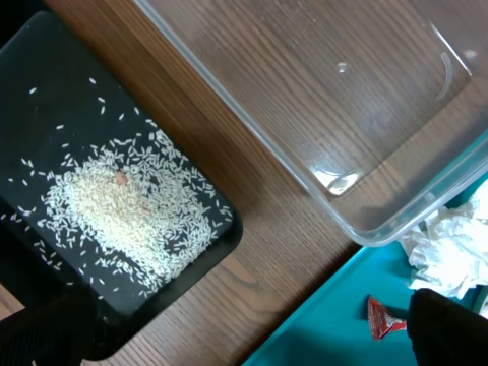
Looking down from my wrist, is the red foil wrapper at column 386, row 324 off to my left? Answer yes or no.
no
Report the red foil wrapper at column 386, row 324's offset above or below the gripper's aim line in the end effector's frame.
down 0.159 meters
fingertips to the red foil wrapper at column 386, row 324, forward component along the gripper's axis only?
roughly 0.128 meters
